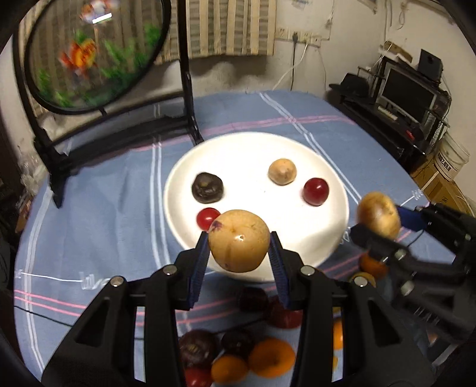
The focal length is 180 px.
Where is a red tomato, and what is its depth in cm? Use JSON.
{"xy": [208, 214], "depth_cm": 21.0}
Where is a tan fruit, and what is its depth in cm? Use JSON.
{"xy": [238, 235], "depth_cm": 10.1}
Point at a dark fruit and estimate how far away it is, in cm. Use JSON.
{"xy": [252, 299], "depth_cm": 15.7}
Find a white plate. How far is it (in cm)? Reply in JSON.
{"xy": [308, 230], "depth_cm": 22.8}
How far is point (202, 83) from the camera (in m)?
0.867
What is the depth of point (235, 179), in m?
0.285
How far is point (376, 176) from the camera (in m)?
0.287
